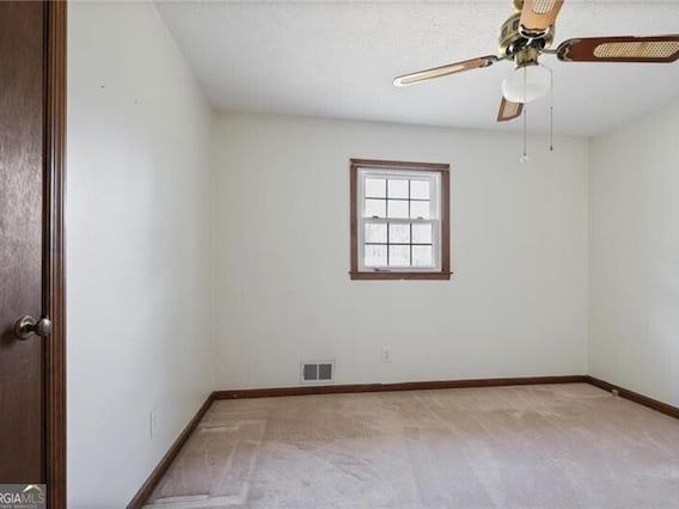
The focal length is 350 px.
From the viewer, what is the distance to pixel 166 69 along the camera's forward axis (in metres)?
2.00

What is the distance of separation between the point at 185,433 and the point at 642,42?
3100mm

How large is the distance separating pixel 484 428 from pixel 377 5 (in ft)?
8.99

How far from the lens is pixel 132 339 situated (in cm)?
161

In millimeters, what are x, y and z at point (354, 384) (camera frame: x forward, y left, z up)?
(3186, -143, -1196)

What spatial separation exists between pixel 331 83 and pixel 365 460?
2.54m

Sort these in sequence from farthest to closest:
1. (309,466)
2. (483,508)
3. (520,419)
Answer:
(520,419), (309,466), (483,508)

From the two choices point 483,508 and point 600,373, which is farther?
point 600,373

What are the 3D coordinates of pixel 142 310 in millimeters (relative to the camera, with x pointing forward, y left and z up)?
(1720, 950, -270)

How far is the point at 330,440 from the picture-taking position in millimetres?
2305

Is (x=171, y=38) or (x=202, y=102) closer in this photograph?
(x=171, y=38)

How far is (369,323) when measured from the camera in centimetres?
322

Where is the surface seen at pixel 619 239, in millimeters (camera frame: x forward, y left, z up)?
(3120, -2622, 140)

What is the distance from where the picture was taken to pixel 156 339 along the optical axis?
1.87 meters

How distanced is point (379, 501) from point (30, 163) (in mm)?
1952

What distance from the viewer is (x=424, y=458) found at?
2062mm

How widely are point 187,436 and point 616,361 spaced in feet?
12.1

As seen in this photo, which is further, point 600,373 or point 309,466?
point 600,373

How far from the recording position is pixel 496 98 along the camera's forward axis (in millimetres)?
2702

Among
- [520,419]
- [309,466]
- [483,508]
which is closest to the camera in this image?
[483,508]

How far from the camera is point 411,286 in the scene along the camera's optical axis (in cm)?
327

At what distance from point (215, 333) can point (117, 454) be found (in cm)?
161

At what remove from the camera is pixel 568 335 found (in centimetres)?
343
